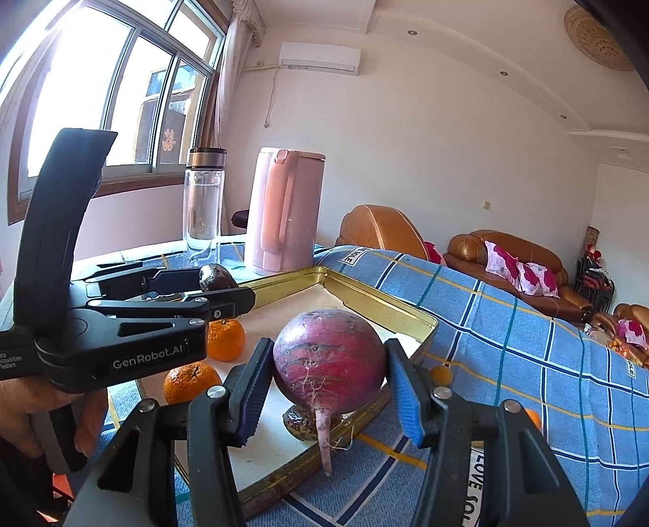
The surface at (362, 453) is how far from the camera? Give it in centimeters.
The distance between the lens and the surface at (362, 453) is 15.5 centimeters.
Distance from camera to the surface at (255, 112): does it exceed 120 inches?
no
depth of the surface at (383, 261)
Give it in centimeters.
From the viewpoint of this photo, the surface at (383, 261) is 44.6 centimeters away.
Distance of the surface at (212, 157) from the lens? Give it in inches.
The surface at (212, 157) has a depth from the camera of 12.1 inches.
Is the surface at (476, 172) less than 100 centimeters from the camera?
no
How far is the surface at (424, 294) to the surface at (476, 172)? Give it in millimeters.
The surface at (476, 172) lies at a distance from the surface at (424, 294) of about 2663 millimeters.
